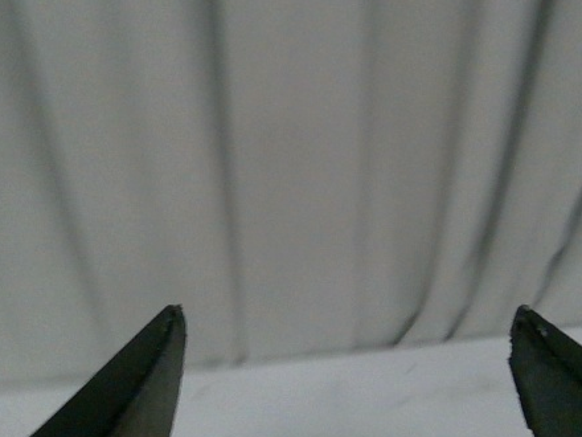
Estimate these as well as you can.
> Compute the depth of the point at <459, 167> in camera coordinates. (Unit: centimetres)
40.4
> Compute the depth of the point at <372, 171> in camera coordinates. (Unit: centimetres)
40.1
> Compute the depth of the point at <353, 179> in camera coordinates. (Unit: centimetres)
39.3
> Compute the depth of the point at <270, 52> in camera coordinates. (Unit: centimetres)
32.1
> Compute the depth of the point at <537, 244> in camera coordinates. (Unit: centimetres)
46.1
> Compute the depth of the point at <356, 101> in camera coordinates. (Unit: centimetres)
35.5
